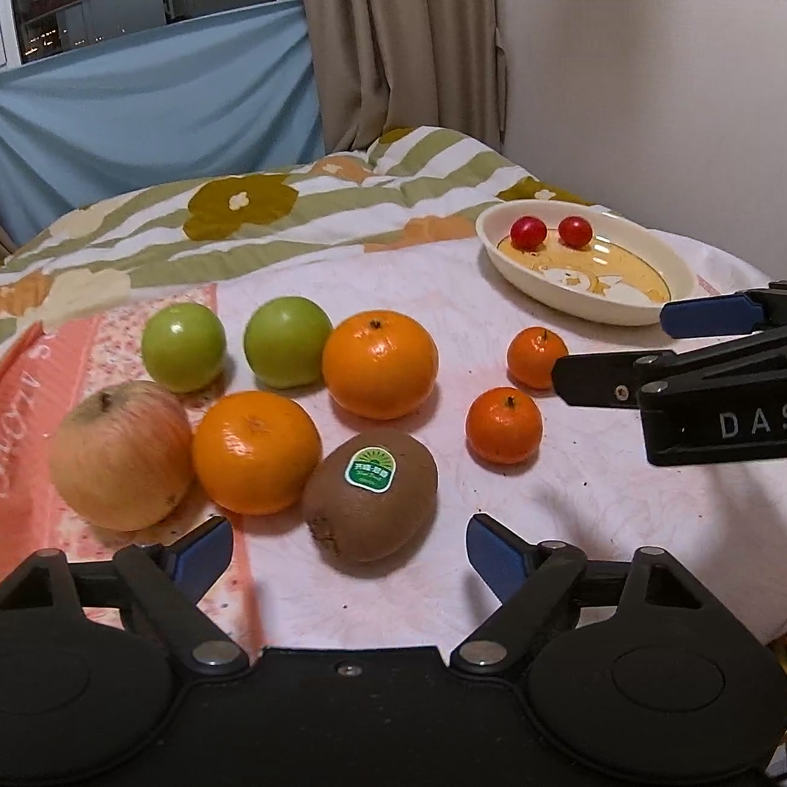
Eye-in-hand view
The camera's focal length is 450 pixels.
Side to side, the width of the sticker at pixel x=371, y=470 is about 0.7 in.
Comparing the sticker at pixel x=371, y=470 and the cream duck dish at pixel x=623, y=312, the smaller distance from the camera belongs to the sticker.
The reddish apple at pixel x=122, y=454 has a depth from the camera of 6.6 in.
